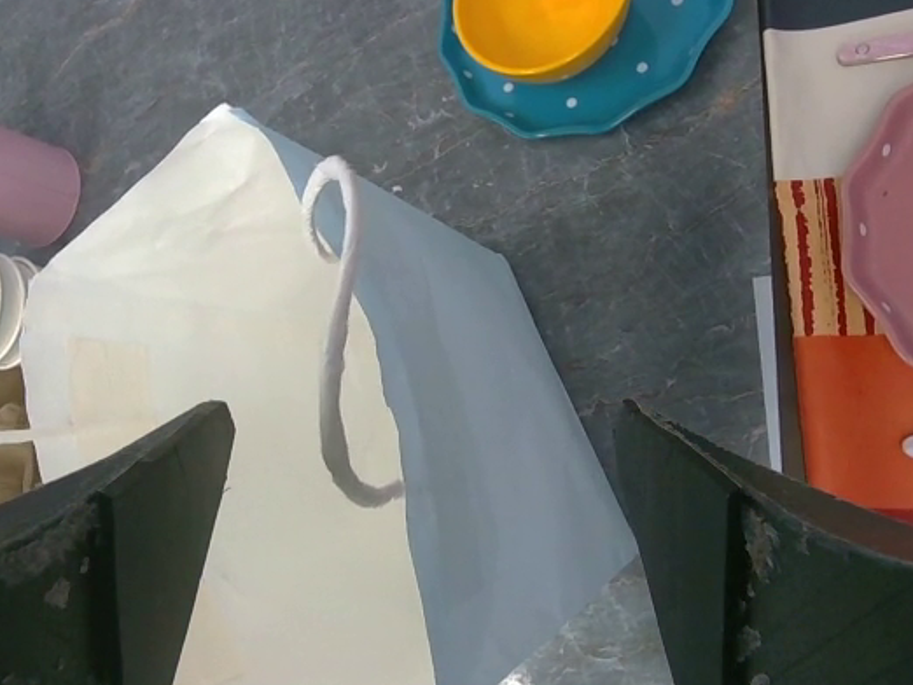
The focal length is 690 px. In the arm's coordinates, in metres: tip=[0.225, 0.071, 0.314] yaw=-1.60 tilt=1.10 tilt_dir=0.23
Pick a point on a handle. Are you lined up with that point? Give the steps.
Handle: at (910, 44)
Spot straight below the gripper: (648, 429)
Error right in the picture ≈ 0.156 m
Error up in the picture ≈ 0.211 m
Picture right, in the arm's axes = (cos(yaw), sin(yaw)) = (cos(-1.60), sin(-1.60)) = (-0.029, -1.000)
Picture up, in the arm's axes = (-sin(yaw), cos(yaw)) = (1.000, -0.029)
Move = error right × picture right + error up × picture up = 0.156 × (-0.029, -1.000) + 0.211 × (1.000, -0.029) = (0.206, -0.162) m
Goal = tip + move = (0.225, 0.071) + (0.206, -0.162) = (0.431, -0.091) m
Length of the move = √(0.206² + (-0.162)²) = 0.262 m
Lined up (within 0.02 m)? 0.262 ≥ 0.02, so no
